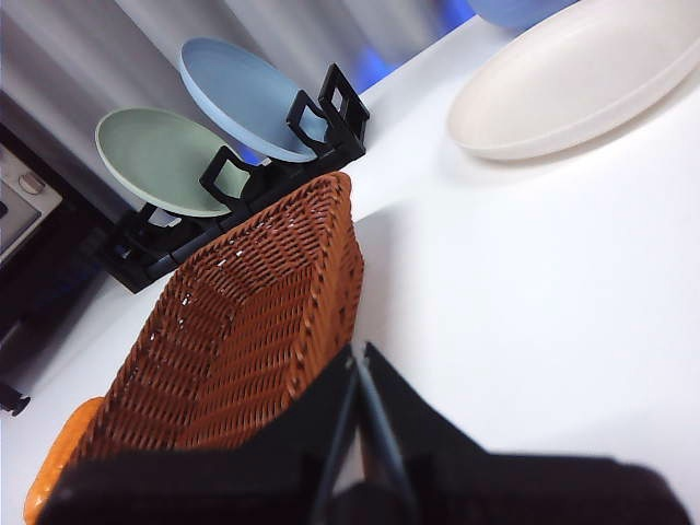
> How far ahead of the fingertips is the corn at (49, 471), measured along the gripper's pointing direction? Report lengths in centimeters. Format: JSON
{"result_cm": 17.5}
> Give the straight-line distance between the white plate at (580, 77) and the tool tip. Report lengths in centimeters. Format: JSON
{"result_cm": 37.0}
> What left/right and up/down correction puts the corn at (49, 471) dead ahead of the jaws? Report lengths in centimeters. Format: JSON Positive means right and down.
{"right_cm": -22.5, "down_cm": 20.1}
